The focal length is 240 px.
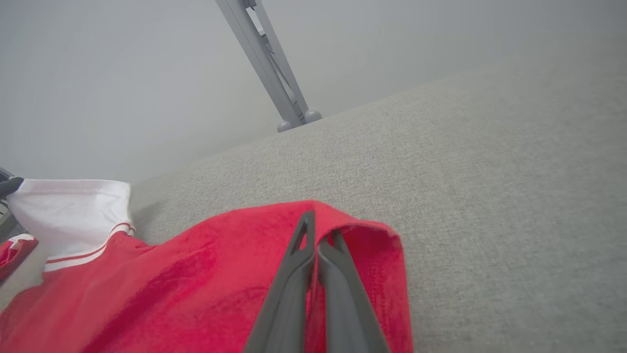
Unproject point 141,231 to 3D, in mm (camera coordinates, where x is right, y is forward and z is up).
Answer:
(-197, 272, -66)

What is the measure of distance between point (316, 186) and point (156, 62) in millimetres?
513

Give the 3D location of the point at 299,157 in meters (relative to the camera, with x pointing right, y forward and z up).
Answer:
(-0.014, 0.253, 0.018)

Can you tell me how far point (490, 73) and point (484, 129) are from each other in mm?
95

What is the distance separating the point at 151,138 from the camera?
62.8 centimetres

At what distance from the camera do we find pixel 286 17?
1.468 feet

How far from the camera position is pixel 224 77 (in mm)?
525

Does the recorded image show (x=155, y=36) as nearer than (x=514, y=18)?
No

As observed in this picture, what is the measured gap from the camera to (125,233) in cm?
23.3

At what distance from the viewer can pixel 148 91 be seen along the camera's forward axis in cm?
54.2

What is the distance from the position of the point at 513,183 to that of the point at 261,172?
215 millimetres

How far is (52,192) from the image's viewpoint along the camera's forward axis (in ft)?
0.780

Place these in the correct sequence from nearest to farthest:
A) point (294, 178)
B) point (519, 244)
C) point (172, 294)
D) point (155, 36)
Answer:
1. point (519, 244)
2. point (172, 294)
3. point (294, 178)
4. point (155, 36)

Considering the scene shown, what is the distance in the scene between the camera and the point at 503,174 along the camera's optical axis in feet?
0.506

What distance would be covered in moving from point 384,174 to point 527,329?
11.8 cm

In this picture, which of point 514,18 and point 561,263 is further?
point 514,18

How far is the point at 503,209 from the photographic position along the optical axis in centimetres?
14.0
